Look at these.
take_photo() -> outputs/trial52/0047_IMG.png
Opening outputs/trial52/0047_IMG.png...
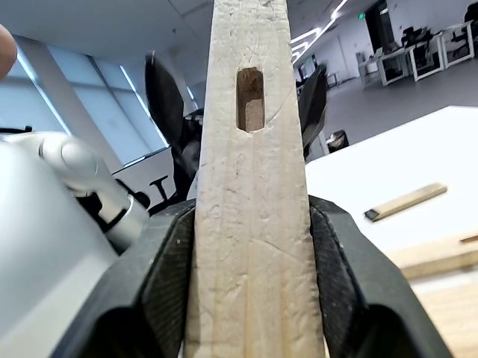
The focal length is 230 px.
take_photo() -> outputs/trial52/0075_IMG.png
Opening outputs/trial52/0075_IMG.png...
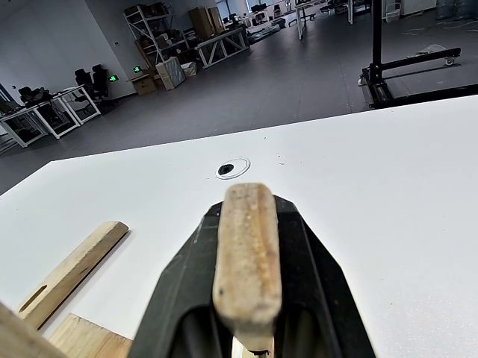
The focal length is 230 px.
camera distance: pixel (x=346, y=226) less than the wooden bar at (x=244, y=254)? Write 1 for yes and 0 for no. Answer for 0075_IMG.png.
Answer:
0
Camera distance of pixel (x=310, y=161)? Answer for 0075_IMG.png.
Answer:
0.310 m
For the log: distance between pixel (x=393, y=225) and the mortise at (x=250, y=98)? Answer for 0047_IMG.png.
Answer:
0.352 m
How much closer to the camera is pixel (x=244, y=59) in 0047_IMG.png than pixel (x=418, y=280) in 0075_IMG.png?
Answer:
0.067 m
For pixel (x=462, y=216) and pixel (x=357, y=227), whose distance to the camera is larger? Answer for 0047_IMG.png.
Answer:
pixel (x=462, y=216)
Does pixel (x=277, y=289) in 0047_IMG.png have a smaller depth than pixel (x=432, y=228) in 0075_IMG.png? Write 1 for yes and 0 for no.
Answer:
1
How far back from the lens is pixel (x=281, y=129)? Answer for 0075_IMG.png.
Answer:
0.408 m
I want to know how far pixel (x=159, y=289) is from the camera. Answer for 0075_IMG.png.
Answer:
0.062 m
